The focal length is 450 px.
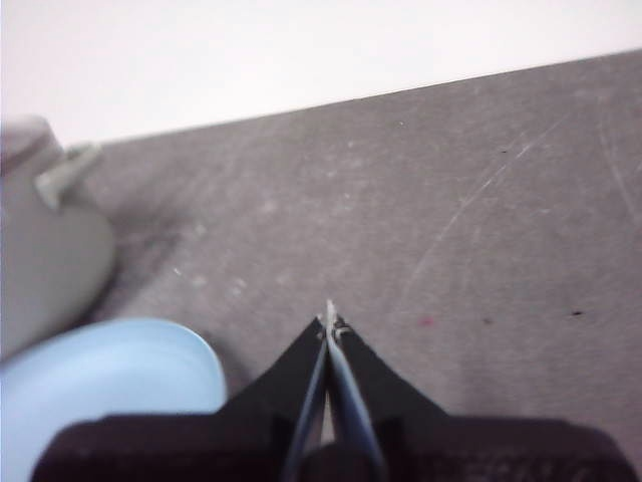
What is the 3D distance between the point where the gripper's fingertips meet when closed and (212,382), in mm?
167

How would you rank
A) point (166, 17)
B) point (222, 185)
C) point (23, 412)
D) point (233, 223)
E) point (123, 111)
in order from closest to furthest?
point (23, 412) → point (233, 223) → point (222, 185) → point (166, 17) → point (123, 111)

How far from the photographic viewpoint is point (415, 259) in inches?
13.87

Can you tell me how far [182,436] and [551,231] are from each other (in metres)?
0.346

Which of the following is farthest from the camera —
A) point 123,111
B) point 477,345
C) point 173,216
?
point 123,111

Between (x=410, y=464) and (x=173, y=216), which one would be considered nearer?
(x=410, y=464)

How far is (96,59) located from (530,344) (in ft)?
2.567

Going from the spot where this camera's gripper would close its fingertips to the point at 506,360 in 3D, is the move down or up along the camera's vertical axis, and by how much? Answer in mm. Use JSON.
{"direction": "down", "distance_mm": 43}

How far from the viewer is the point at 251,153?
639 millimetres

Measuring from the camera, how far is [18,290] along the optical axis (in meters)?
0.311

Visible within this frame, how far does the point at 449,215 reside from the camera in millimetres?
394

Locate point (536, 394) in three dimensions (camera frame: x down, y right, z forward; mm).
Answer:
(80, 107, 235)

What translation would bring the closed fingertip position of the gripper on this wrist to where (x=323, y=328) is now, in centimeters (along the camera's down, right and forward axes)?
(-0.3, -0.1, -1.6)

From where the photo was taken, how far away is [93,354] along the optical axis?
0.319m

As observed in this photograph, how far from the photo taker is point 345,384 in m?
0.094

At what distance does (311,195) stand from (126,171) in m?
0.356

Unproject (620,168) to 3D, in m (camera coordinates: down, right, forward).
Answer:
(-0.062, 0.255, 0.397)

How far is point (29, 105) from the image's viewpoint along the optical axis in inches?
31.71

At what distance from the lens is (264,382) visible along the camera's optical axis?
9.0cm

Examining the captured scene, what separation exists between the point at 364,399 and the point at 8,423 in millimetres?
308

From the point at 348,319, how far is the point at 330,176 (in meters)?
0.243

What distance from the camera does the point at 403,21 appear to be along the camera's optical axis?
66.7cm

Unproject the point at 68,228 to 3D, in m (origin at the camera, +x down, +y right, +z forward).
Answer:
(-0.008, -0.199, 0.347)

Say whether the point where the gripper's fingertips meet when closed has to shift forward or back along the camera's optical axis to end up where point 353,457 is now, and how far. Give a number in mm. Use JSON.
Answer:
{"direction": "back", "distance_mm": 61}

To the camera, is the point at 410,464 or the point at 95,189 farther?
the point at 95,189

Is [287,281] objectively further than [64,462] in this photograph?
Yes

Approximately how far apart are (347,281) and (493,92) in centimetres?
42.4
